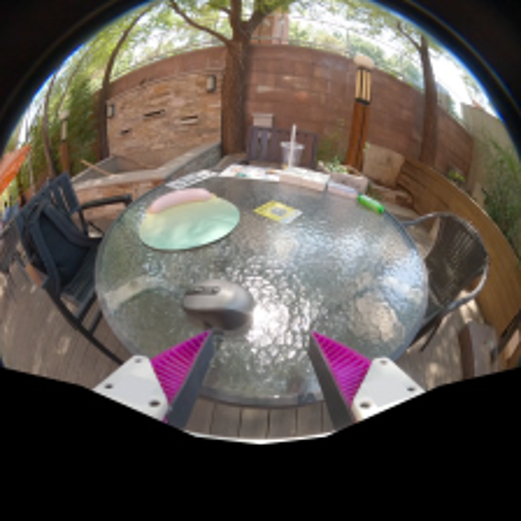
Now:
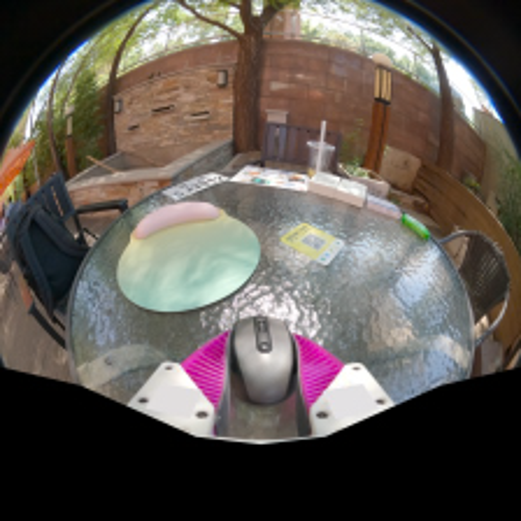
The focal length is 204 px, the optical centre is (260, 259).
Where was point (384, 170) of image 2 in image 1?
[367, 168]
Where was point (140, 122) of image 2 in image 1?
[132, 126]
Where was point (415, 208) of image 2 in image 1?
[398, 202]
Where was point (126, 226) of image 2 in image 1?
[138, 209]
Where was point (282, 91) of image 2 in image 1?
[268, 95]
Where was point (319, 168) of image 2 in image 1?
[291, 164]
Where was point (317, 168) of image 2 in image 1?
[289, 164]
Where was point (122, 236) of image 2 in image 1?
[136, 214]
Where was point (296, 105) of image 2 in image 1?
[281, 108]
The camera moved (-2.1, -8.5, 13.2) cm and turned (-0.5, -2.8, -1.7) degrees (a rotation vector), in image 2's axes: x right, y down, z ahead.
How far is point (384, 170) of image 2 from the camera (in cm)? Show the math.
Same point in image 1: (367, 168)
Lens distortion: too large to triangulate
Depth by eye ≈ 272.4 cm
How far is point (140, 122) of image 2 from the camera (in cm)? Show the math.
Same point in image 1: (132, 126)
Lens distortion: too large to triangulate
Depth by eye ≈ 260.9 cm
